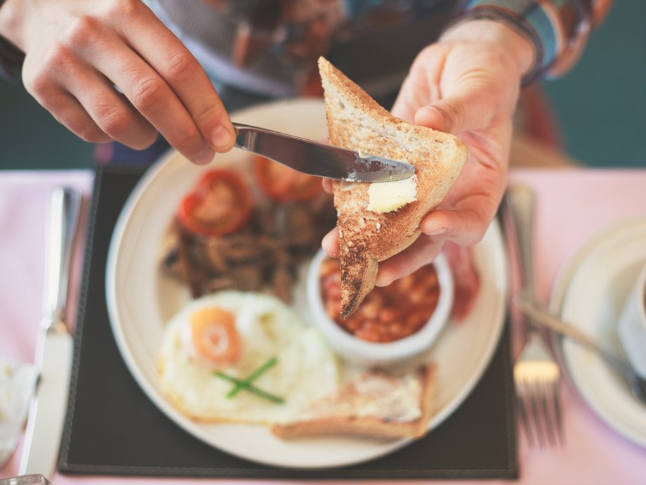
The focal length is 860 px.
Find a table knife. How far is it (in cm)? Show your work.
Position in the image: (53, 343)
Edges: (41, 474), (66, 189)
Size in pixels = √((66 - 41)² + (474 - 189)²) = 286 px
True size ≈ 19.0 cm
Distance = focal length × true size / size in pixels = 860 × 19.0 / 286 = 57.1 cm
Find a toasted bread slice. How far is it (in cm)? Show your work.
Position in the image: (354, 197)
Edges: (346, 317), (380, 106)
Size in pixels = √((380 - 346)² + (317 - 106)²) = 214 px
True size ≈ 11.6 cm
Distance = focal length × true size / size in pixels = 860 × 11.6 / 214 = 46.6 cm
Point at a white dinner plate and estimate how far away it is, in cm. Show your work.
Position in the image: (168, 296)
Edges: (111, 248), (477, 380)
Size in pixels = √((477 - 111)² + (380 - 248)²) = 389 px
True size ≈ 26.6 cm
Distance = focal length × true size / size in pixels = 860 × 26.6 / 389 = 58.8 cm
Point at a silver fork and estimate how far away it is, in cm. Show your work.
Position in the image: (534, 348)
Edges: (517, 184), (543, 445)
Size in pixels = √((543 - 517)² + (445 - 184)²) = 262 px
True size ≈ 17.4 cm
Distance = focal length × true size / size in pixels = 860 × 17.4 / 262 = 57.1 cm
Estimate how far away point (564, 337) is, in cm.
56.3
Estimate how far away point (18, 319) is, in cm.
58.6
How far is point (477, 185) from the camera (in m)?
0.52
